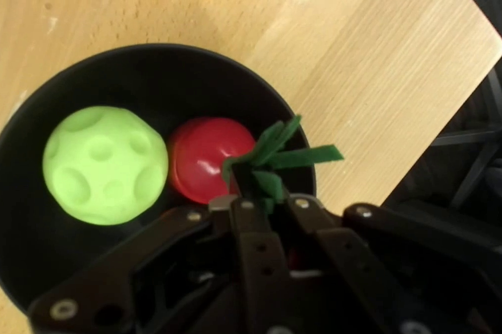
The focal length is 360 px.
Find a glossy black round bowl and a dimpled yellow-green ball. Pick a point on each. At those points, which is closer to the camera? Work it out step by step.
Glossy black round bowl: at (174, 82), depth ≈ 19.9 cm
Dimpled yellow-green ball: at (105, 157), depth ≈ 17.2 cm
Depths: 17.2 < 19.9
Answer: dimpled yellow-green ball
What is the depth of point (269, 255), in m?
0.091
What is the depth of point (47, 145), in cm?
18.2
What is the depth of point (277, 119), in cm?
19.6
